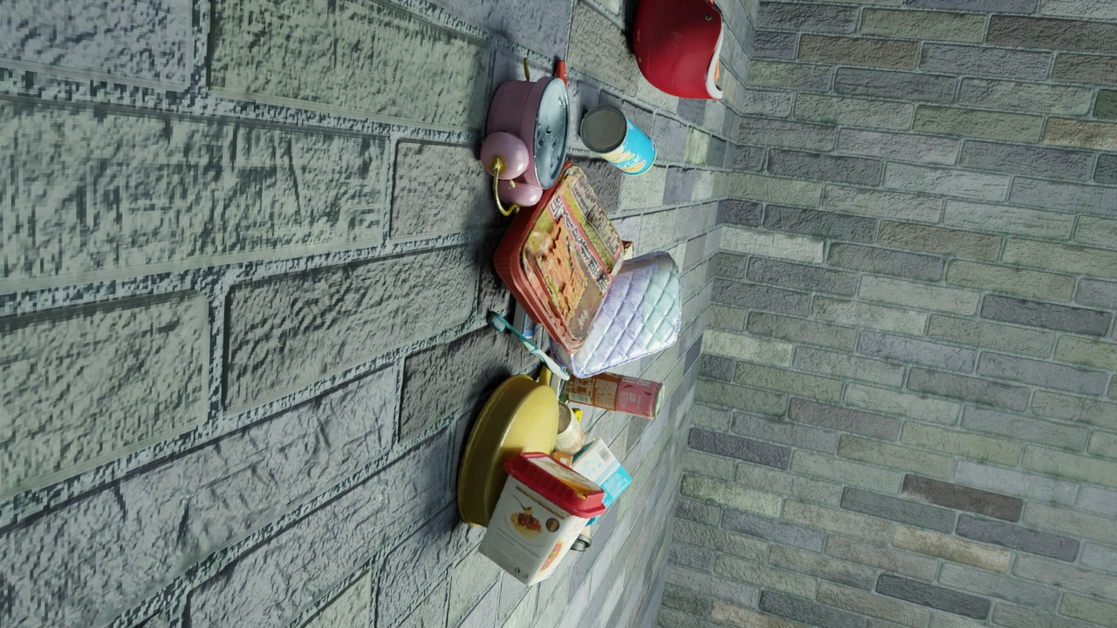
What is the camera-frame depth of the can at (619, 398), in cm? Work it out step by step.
Edges: (565, 383), (662, 403)
Actual size parallel to the image plane ≈ 15.2 cm
Size in the image = √((662 − 565)² + (403 − 383)²) = 99 px
Focal length ≈ 800 px
Depth = focal length × actual size / size in the image = 800 × 15.2 / 99 = 122.8 cm
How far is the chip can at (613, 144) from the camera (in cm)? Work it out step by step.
Edges: (583, 115), (653, 163)
Actual size parallel to the image plane ≈ 12.8 cm
Size in the image = √((653 − 583)² + (163 − 115)²) = 85 px
Depth = focal length × actual size / size in the image = 800 × 12.8 / 85 = 120.5 cm
